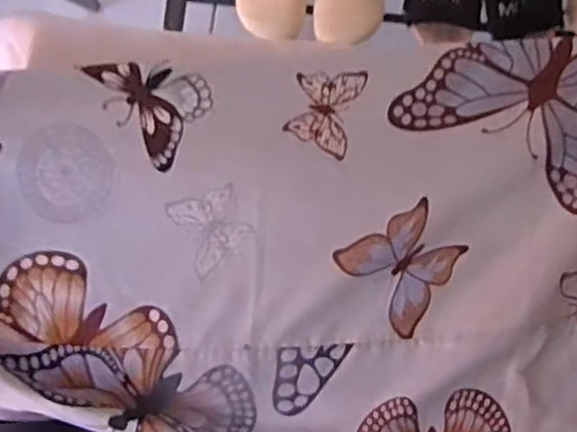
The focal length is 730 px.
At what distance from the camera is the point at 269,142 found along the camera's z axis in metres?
0.585

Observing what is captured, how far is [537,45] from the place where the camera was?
56.2cm

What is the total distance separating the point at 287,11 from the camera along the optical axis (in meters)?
1.103

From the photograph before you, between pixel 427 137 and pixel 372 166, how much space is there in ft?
0.166

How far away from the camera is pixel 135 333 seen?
0.598 metres

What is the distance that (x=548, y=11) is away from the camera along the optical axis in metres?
1.004

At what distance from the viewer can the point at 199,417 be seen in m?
0.581

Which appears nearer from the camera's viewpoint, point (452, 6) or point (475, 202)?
point (475, 202)

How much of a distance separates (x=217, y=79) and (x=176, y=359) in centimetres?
22.3

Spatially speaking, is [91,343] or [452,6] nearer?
[91,343]

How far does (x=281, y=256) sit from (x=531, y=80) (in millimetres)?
245

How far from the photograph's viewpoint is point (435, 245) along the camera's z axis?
578 millimetres

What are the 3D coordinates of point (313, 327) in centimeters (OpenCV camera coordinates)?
(2.1, 9.0, 57.9)

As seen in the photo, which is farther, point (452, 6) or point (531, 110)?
point (452, 6)

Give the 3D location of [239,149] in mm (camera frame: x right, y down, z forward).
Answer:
(-37, -52, 589)

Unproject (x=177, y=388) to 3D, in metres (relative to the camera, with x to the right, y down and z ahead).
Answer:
(-0.086, 0.138, 0.584)

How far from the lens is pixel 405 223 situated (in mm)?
570

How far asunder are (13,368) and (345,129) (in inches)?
12.87

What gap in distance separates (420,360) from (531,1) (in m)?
0.660

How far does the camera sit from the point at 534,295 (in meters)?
0.546

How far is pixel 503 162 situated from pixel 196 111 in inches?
9.73
